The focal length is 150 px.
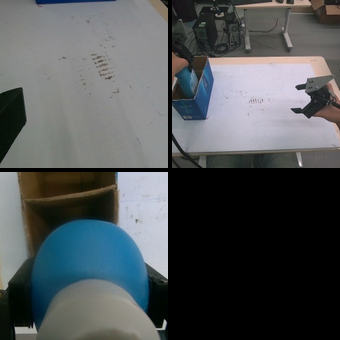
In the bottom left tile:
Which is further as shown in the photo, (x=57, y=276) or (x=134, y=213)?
(x=134, y=213)

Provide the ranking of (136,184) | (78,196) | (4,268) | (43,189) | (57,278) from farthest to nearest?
(4,268), (136,184), (43,189), (78,196), (57,278)

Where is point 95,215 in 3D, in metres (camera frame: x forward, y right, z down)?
(0.303, 0.022, -0.081)

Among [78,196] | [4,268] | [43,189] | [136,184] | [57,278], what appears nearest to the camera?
[57,278]

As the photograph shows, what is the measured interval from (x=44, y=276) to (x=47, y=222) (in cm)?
20.4

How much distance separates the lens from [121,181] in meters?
0.305

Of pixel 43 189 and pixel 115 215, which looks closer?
pixel 115 215

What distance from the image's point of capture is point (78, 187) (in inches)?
11.77

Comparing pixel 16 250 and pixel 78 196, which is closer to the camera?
pixel 78 196

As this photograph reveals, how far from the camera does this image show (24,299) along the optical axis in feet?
0.228

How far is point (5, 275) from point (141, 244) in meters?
0.309

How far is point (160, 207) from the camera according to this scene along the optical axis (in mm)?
320

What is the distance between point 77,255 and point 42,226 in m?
0.166

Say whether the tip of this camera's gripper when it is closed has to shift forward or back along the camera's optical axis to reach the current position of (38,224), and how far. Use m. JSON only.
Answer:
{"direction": "forward", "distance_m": 0.082}

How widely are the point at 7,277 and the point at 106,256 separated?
0.327 meters

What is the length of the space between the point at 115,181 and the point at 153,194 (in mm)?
199

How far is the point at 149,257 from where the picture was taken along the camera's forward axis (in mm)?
339

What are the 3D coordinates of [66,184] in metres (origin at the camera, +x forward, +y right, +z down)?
(0.295, -0.035, -0.141)

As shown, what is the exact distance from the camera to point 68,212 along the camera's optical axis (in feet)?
1.005

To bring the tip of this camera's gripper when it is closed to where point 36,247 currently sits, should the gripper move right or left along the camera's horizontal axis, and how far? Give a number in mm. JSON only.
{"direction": "left", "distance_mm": 56}

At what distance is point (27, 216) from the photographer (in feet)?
0.505

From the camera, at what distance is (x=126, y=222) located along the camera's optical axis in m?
0.321

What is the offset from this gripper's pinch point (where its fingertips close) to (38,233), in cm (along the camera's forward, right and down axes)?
(8.4, -5.8, -3.6)

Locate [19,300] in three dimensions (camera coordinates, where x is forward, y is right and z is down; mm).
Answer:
(70, -31, 21)

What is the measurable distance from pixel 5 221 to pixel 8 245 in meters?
0.053

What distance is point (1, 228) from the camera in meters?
0.312

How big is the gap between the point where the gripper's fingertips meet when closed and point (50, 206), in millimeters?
131
